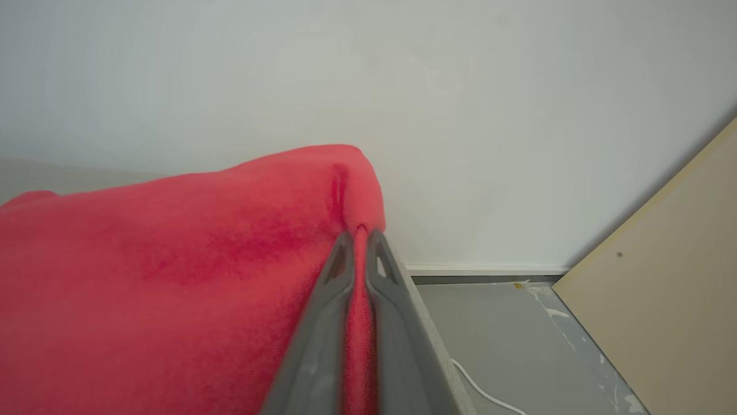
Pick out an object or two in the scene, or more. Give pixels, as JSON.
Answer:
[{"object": "white cable", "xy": [491, 397]}, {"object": "leaning beige board", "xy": [678, 264]}, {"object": "grey floor", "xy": [504, 335]}, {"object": "garment", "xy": [166, 282]}]

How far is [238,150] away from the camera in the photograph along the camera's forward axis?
36.0 centimetres

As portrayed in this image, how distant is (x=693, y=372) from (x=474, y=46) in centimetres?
77.1

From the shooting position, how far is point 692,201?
0.59m

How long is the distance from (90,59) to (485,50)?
410 millimetres

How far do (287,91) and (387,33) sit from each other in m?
0.12

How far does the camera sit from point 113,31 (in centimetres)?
27.2

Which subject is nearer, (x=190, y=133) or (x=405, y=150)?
(x=190, y=133)

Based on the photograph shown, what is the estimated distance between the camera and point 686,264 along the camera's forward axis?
1.887 feet

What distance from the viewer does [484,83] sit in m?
0.38

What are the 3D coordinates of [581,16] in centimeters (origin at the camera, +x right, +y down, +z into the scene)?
(25.9, -23.2, 35.9)

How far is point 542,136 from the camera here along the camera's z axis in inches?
17.58

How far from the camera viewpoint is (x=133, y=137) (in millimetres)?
326

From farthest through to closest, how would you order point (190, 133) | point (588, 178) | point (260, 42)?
1. point (588, 178)
2. point (190, 133)
3. point (260, 42)

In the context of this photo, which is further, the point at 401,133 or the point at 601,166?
the point at 601,166

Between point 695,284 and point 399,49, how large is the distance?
0.75 meters

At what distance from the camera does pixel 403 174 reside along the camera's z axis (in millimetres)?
432

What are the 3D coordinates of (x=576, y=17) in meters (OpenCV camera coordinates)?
(0.252, -0.230, 0.359)
